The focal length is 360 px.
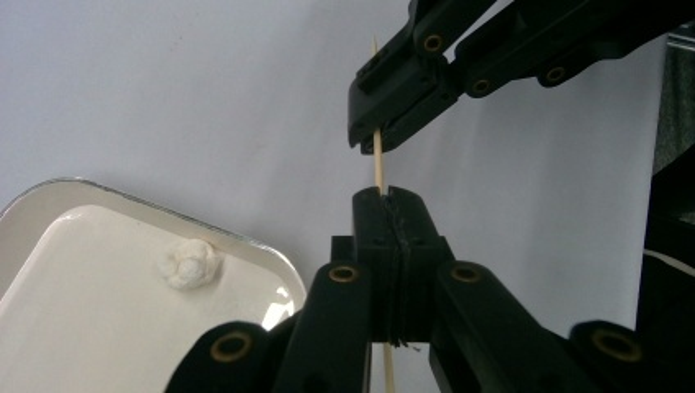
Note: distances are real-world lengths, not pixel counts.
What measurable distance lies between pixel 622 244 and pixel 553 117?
0.070m

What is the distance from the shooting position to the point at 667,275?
0.249m

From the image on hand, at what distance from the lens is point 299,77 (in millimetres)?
198

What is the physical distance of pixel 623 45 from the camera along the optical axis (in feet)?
0.348

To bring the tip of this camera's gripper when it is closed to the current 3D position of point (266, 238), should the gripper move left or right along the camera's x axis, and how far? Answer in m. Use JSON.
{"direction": "left", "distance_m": 0.049}

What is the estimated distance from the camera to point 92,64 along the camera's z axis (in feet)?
0.681

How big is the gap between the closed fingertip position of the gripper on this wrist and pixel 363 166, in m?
0.071

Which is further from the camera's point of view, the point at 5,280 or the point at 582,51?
the point at 5,280

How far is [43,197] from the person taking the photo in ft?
0.545

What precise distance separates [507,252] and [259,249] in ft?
0.367

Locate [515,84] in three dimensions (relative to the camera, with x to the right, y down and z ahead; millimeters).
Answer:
(90, -60, 190)

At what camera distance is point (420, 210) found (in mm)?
91

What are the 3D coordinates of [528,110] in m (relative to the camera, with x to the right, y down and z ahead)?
(0.094, -0.045, 0.185)

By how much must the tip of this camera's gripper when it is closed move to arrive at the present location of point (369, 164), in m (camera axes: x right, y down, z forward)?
(0.001, -0.024, 0.067)

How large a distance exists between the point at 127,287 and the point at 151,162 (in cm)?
6.4

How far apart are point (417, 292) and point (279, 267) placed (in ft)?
0.301

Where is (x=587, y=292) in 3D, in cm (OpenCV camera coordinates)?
(10.6, 4.2, 15.7)

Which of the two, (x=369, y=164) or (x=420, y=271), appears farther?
(x=369, y=164)

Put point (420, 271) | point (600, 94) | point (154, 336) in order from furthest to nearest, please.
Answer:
point (600, 94)
point (154, 336)
point (420, 271)

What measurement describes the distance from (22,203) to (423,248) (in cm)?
18.7

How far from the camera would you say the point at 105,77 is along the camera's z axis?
20.4cm

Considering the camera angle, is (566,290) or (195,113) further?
(195,113)

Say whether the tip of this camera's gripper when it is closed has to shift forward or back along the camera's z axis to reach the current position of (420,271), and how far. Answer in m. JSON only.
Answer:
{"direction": "back", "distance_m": 0.037}

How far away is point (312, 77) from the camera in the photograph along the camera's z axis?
198mm

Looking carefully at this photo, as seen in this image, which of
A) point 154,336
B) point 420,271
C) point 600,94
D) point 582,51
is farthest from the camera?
point 600,94

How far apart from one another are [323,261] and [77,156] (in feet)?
0.477

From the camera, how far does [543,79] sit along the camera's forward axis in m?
0.119
